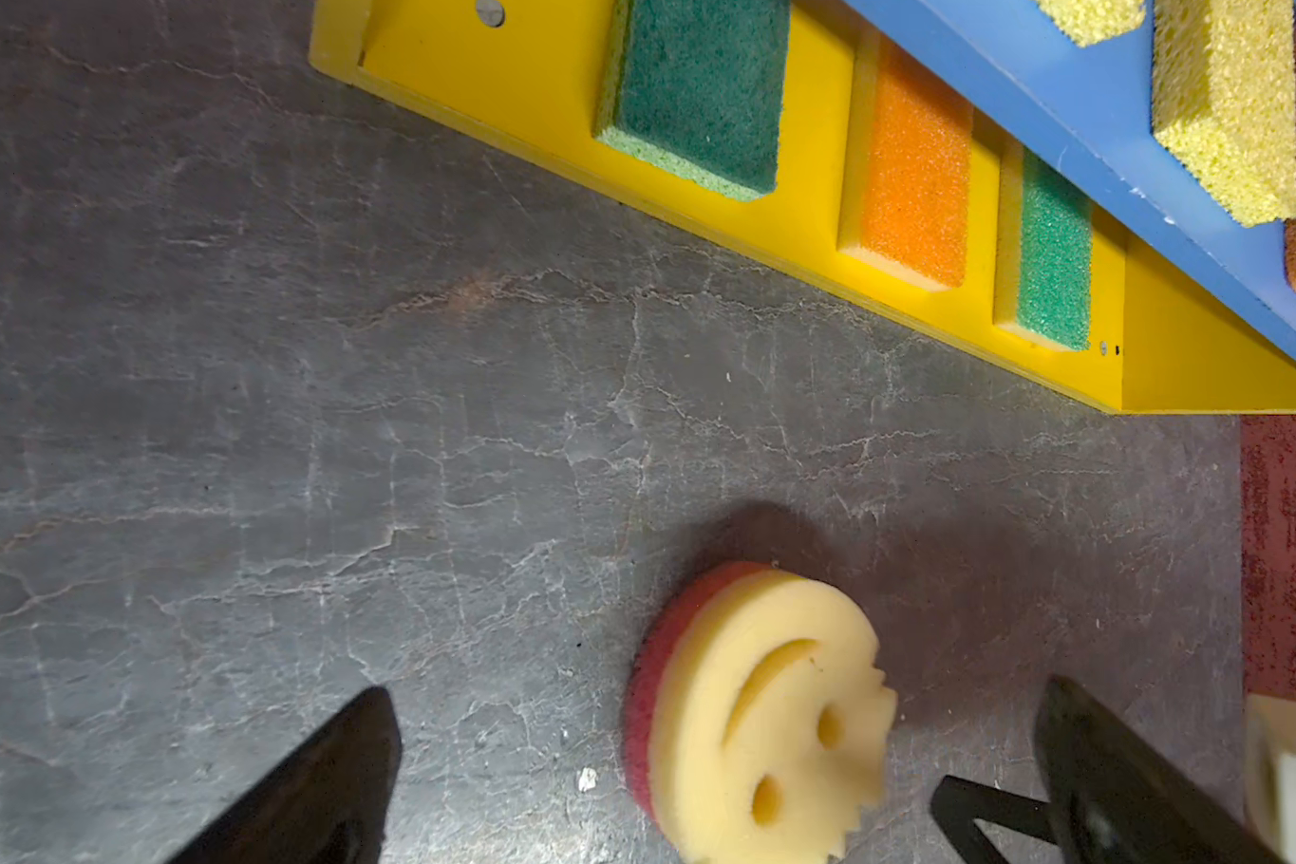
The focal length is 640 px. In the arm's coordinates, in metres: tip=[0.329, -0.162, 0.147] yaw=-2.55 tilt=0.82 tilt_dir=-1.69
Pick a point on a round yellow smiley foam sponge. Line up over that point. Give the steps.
Round yellow smiley foam sponge: pixel (760, 734)
Going straight down, the gripper lands at: (459, 569)
Error right in the image ≈ 0.092 m
Error up in the image ≈ -0.056 m
Image right, in the arm's axes = (cos(yaw), sin(yaw)) = (cos(-2.55), sin(-2.55)) = (-0.830, -0.558)
Image up, in the arm's axes = (-sin(yaw), cos(yaw)) = (0.558, -0.830)
Move = error right × image right + error up × image up = 0.092 × (-0.830, -0.558) + (-0.056) × (0.558, -0.830) = (-0.108, -0.005) m
Goal = tip + move = (0.329, -0.162) + (-0.108, -0.005) = (0.221, -0.167) m
Distance to move = √((-0.108)² + (-0.005)²) = 0.108 m
Lined up already (within 0.02 m)? 0.108 ≥ 0.02, so no
